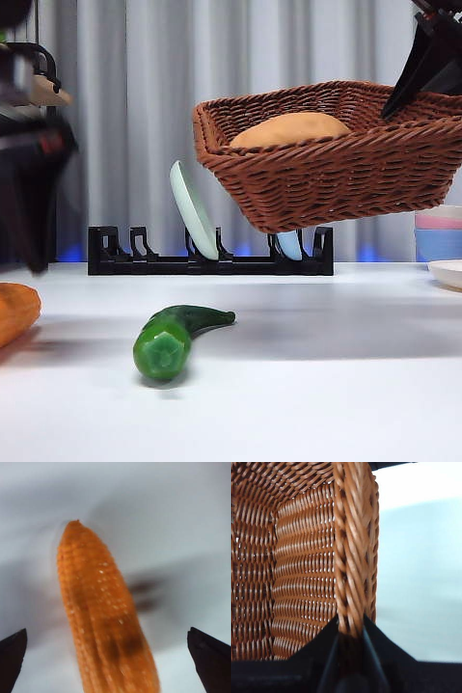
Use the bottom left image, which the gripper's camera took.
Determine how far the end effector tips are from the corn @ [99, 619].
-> 1.2 centimeters
